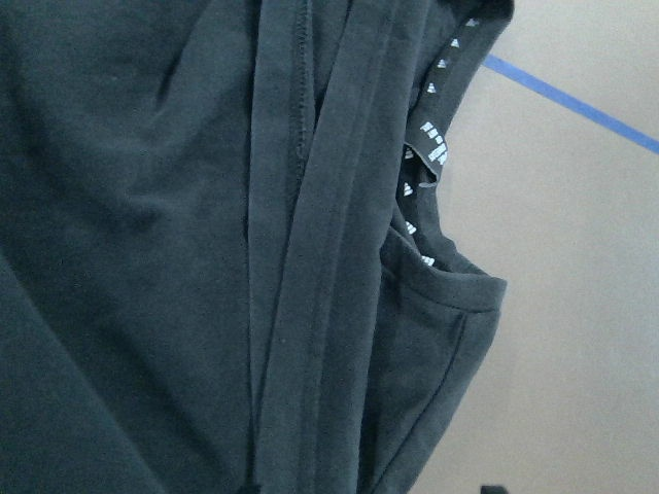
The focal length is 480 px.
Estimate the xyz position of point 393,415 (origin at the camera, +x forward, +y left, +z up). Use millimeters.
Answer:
(198, -26, -71)

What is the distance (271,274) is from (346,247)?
0.033 metres

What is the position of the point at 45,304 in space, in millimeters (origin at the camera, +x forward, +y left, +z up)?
(164, 98, -20)

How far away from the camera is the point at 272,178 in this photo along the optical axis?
0.204m

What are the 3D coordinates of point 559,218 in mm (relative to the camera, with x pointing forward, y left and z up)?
(272, -131, 15)

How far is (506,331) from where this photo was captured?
0.242 metres

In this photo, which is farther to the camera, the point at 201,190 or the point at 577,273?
the point at 577,273

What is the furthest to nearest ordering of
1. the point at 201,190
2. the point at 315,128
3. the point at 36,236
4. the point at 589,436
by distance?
1. the point at 589,436
2. the point at 315,128
3. the point at 201,190
4. the point at 36,236

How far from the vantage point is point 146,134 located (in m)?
0.188

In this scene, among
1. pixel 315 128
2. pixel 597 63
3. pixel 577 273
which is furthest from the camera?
pixel 597 63

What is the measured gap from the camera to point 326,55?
22.5cm

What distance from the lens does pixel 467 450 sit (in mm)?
221

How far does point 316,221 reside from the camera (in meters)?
0.199

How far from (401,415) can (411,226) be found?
87 mm

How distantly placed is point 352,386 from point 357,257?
0.051 m

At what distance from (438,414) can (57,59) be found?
0.205 meters

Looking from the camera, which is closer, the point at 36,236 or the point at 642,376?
the point at 36,236

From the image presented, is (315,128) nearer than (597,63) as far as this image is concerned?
Yes

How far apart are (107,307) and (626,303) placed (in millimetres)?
275

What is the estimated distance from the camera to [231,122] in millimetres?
207

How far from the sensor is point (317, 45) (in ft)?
0.736

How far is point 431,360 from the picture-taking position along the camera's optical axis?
203 millimetres

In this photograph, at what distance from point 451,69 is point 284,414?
0.622ft
